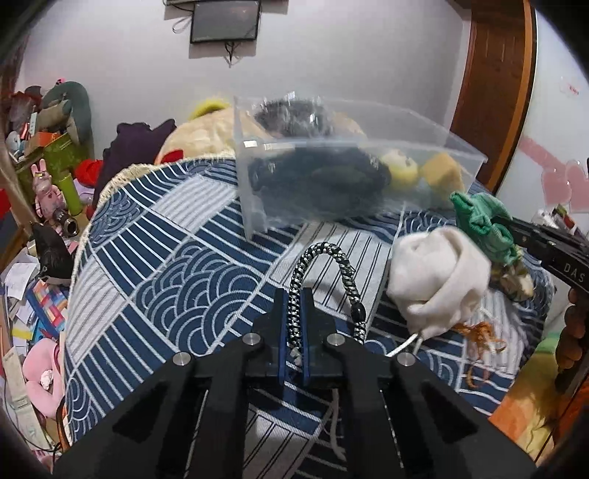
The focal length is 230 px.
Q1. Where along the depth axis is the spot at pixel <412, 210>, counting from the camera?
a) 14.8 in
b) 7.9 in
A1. b

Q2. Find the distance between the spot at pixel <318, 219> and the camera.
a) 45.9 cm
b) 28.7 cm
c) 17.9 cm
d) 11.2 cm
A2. c

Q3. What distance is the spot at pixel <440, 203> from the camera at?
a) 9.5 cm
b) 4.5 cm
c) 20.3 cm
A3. c

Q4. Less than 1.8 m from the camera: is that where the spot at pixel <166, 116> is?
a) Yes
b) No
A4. a

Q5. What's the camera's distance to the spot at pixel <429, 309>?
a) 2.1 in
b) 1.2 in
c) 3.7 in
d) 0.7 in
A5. c

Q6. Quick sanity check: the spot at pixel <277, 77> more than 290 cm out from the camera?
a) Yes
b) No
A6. b

